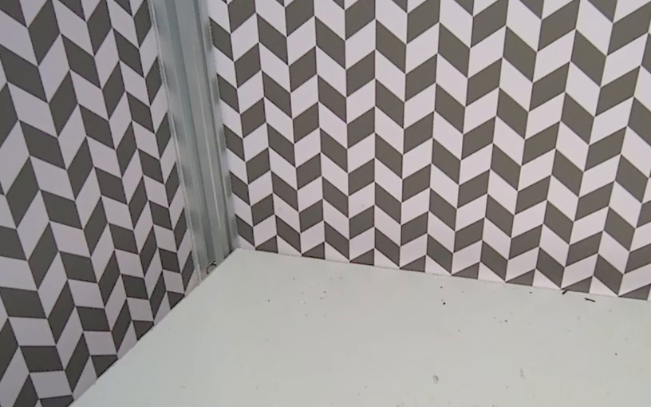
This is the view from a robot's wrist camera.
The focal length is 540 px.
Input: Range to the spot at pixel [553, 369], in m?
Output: 0.35
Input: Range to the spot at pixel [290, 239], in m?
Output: 0.54
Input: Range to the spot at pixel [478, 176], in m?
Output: 0.46
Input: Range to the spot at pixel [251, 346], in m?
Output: 0.39
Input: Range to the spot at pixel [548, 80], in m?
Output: 0.42
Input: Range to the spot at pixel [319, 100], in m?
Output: 0.48
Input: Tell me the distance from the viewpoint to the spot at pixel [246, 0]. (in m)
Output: 0.48
